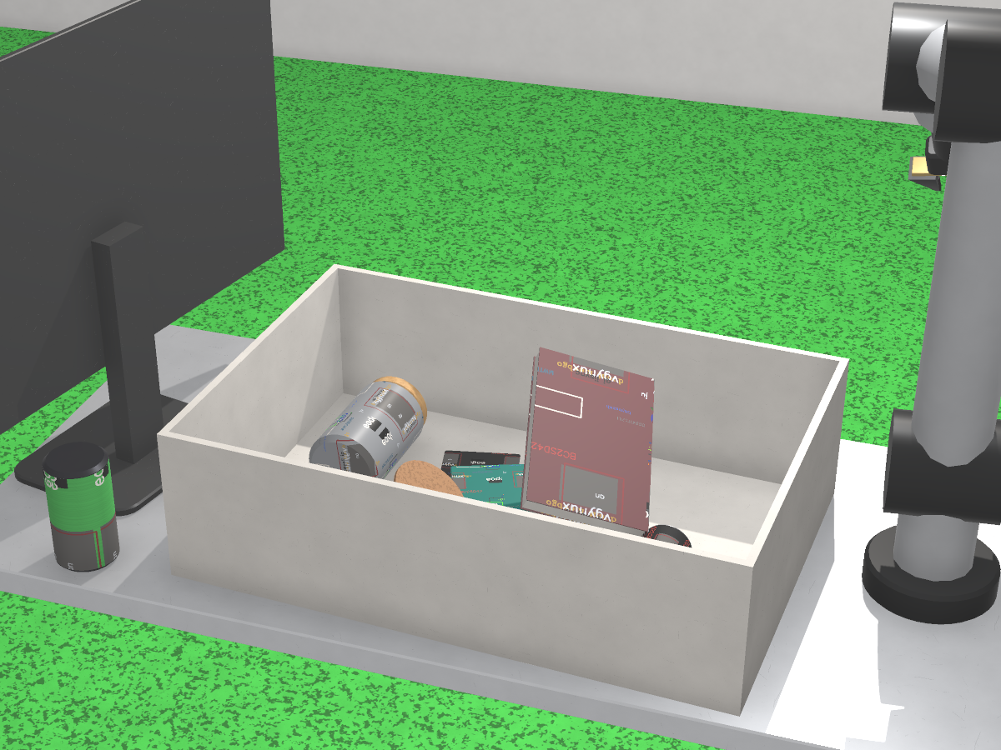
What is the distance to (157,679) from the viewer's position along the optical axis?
3088mm

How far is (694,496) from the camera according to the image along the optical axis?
2039 millimetres

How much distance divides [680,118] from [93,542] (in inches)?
139.30

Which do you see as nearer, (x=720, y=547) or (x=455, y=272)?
(x=720, y=547)

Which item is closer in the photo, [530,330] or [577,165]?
[530,330]

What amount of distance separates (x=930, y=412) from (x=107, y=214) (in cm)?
87.0

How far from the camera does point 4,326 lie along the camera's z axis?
1.87 metres

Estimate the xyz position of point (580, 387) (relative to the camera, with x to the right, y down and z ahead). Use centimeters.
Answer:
(8.3, 1.3, 195.2)

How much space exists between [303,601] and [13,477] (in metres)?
0.42

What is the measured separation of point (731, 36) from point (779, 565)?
360.9 centimetres

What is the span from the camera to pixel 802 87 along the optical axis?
17.078 feet

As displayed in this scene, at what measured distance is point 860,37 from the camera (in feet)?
16.70

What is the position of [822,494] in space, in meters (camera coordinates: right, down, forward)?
(0.338, 0.126, 1.963)

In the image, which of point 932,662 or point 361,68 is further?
point 361,68

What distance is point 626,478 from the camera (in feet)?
6.25

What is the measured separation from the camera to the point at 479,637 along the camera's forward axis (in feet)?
5.91

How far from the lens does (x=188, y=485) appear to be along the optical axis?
6.059 feet
